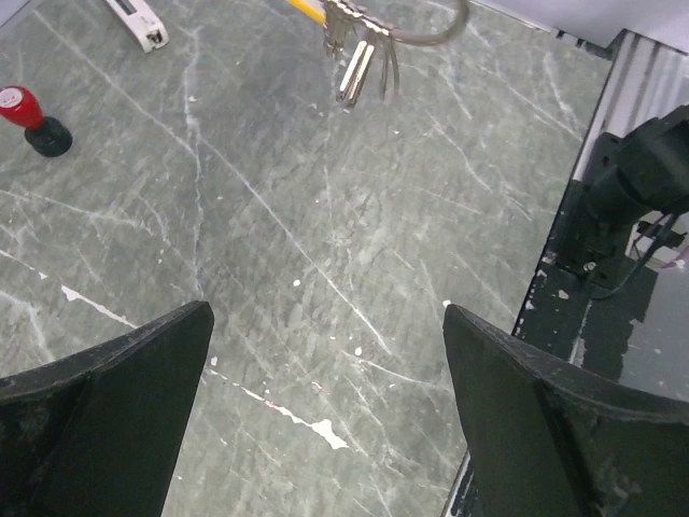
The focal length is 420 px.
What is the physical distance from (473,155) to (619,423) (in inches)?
19.48

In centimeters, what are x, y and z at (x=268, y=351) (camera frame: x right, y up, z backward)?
(-7.4, -8.9, -41.7)

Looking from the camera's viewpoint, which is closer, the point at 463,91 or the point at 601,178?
the point at 601,178

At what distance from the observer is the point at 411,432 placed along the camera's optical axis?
1.317ft

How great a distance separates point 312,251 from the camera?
1.492ft

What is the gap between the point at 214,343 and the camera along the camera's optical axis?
41.7 centimetres

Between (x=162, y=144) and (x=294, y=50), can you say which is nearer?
(x=162, y=144)

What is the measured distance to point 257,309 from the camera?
1.413 feet

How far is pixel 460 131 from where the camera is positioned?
0.519 m

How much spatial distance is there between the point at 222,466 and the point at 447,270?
29.5 centimetres

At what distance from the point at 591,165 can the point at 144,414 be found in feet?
1.831

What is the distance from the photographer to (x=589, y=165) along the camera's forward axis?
0.510m

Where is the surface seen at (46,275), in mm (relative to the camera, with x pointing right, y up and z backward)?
(-304, -14, -428)

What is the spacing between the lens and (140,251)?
0.442 m

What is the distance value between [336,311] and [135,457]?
34.1 centimetres

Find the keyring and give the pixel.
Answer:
[433,29]

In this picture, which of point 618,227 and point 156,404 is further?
point 618,227

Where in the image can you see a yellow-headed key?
(306,9)

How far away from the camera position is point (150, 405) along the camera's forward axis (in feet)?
0.340
